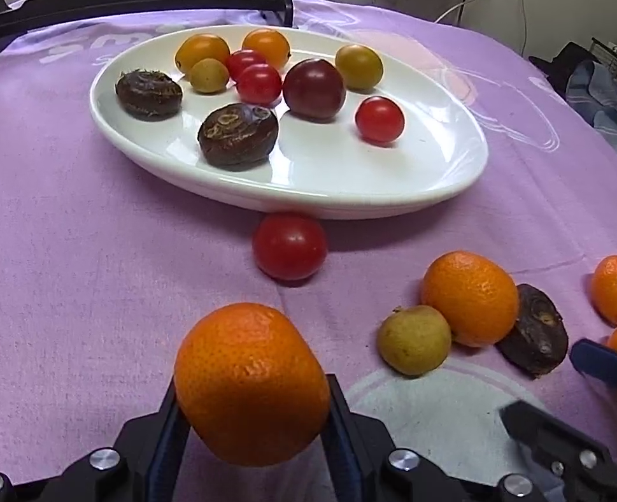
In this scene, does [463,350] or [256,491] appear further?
[463,350]

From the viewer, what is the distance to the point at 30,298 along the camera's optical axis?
0.137 meters

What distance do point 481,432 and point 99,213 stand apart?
0.206 m

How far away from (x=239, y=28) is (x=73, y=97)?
0.154 m

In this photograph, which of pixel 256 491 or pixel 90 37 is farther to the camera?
pixel 90 37

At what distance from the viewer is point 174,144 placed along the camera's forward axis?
0.688 feet

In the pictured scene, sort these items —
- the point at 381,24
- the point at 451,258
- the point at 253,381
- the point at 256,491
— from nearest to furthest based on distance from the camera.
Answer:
the point at 253,381 → the point at 256,491 → the point at 451,258 → the point at 381,24

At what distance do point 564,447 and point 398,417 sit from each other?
0.071 m

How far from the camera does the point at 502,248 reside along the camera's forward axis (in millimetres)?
222

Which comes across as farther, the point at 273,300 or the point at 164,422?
the point at 273,300

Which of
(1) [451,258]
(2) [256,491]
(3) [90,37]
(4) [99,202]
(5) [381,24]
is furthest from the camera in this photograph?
(5) [381,24]

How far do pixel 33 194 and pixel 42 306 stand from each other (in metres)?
0.078

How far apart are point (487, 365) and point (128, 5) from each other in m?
0.461

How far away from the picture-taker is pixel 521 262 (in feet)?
0.715

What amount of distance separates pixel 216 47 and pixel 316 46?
103 millimetres

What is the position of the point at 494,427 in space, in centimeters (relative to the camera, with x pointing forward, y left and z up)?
(14.4, -8.4, -7.3)

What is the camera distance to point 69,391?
11.7cm

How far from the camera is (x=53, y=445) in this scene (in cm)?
10.3

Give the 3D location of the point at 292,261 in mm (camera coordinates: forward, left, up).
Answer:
(158, 6, -4)

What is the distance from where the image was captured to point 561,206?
0.900 feet

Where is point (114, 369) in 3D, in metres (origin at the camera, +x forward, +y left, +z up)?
(0.128, 0.072, -0.044)

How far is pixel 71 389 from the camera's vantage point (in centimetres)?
11.8

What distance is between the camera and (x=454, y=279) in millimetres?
151
